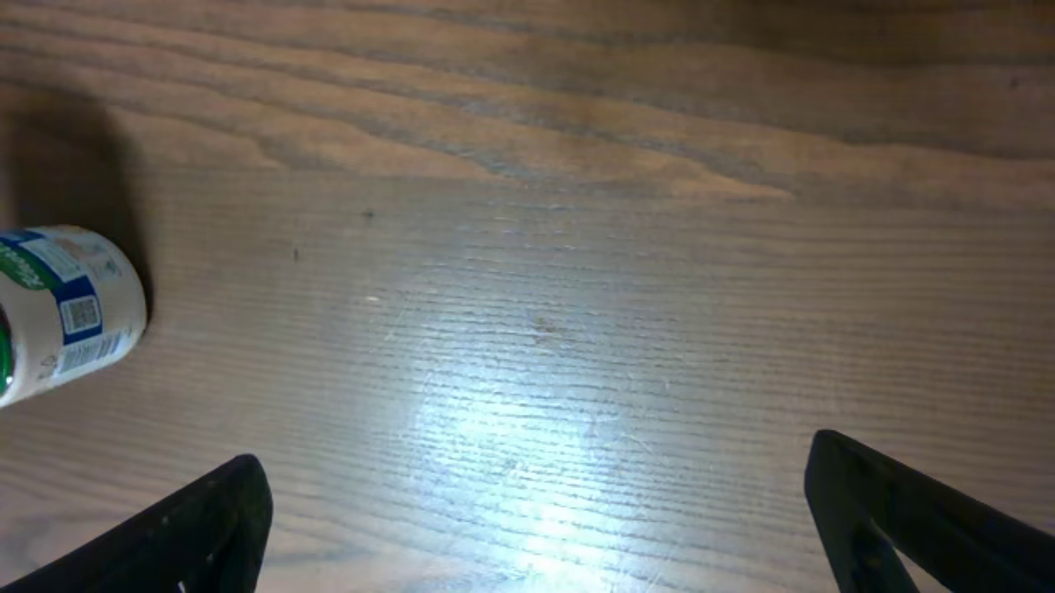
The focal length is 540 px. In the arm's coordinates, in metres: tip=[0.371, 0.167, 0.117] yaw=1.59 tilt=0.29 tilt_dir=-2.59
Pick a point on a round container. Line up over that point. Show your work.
Round container: pixel (71, 289)
Where the gripper would land: (571, 326)
Offset right in the image ~ -0.193 m
Offset up in the image ~ 0.017 m
Image right, in the arm's axes = (cos(yaw), sin(yaw)) = (cos(1.59), sin(1.59)) = (-0.019, 1.000)
Image up, in the arm's axes = (-sin(yaw), cos(yaw)) = (-1.000, -0.019)
Move = offset right * image right + offset up * image up = -0.193 * (-0.019, 1.000) + 0.017 * (-1.000, -0.019) = (-0.013, -0.193) m
New position = tip + move = (0.371, 0.167) + (-0.013, -0.193) = (0.358, -0.026) m
Length of the move = sqrt((-0.013)**2 + (-0.193)**2) = 0.193 m
Lined up to begin with (within 0.02 m)? 0.193 >= 0.02, so no
